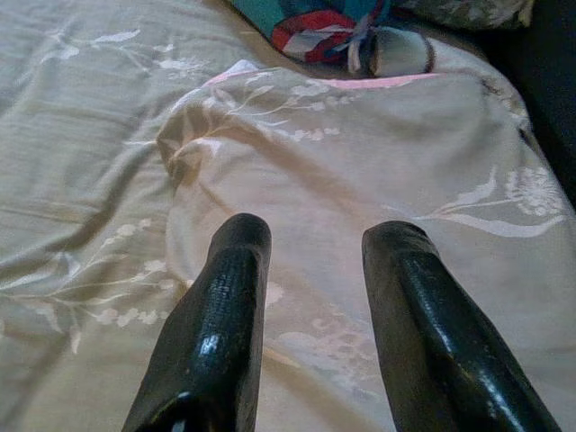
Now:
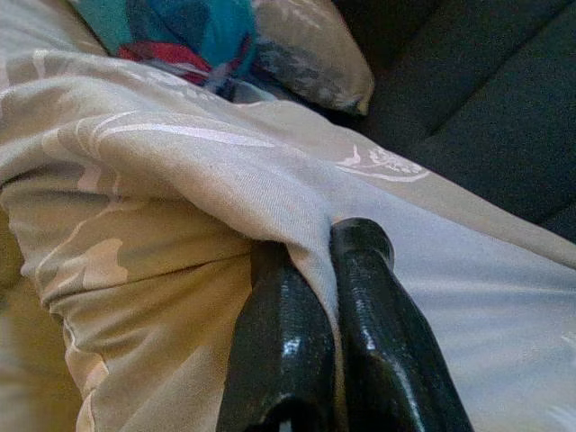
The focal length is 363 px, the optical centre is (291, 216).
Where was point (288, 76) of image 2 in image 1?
[429, 6]
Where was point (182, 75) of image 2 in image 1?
[329, 37]
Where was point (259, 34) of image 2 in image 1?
out of view
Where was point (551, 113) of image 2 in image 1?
out of view
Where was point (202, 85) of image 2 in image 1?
[348, 42]
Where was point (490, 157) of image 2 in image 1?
out of view
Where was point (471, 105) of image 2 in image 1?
out of view
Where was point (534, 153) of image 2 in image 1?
out of view
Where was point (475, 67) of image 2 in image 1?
out of view
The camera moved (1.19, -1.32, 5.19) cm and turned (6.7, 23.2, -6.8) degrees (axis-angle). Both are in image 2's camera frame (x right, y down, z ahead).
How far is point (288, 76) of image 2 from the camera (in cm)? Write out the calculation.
In image 1: (429, 6)
Lens distortion: small
Without the rotation = (429, 6) rotated by (-6.7, -23.2, 6.8) degrees = (291, 79)
Disparity in x = 291 − 288 = 3 px, too small to triangulate
Depth by eye ≈ 72.2 cm
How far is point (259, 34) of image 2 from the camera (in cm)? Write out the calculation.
In image 1: out of view, so can't triangulate
Depth by eye ≈ 63.6 cm
